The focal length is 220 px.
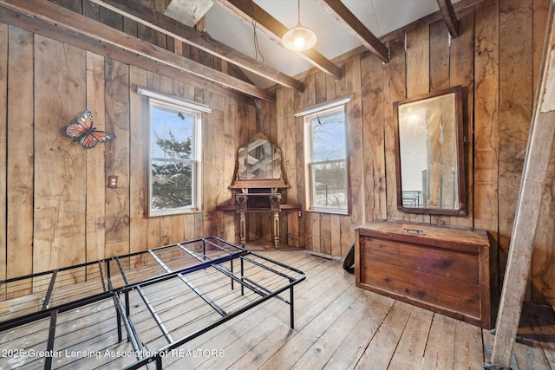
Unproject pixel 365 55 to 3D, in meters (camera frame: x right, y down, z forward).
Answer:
(1.10, -1.62, 2.69)

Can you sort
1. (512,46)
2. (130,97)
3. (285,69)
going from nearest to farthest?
(512,46) → (130,97) → (285,69)

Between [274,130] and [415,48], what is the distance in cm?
217

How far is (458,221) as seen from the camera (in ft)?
6.90

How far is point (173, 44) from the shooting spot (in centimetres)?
287

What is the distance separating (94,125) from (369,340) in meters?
3.21

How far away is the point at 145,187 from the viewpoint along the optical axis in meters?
2.67

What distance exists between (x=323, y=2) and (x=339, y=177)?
1989mm

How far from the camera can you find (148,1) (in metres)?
2.56

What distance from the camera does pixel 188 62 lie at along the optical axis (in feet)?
8.55

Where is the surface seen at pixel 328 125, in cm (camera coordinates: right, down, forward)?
(75, -88, 316)

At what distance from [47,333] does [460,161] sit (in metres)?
3.67

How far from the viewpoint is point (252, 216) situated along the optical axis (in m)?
3.87

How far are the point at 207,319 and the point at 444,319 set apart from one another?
1810mm

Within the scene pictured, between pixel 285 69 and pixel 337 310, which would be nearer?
pixel 337 310

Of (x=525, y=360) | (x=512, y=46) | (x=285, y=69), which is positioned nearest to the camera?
(x=525, y=360)

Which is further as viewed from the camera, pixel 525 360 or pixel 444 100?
pixel 444 100

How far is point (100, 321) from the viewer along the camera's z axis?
1.65 meters

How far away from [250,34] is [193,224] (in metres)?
2.79

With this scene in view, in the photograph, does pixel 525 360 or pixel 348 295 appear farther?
pixel 348 295

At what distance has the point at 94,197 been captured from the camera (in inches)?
91.8

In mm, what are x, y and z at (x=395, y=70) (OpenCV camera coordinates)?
(1351, -1306, 2455)

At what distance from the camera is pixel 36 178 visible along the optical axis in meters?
2.02
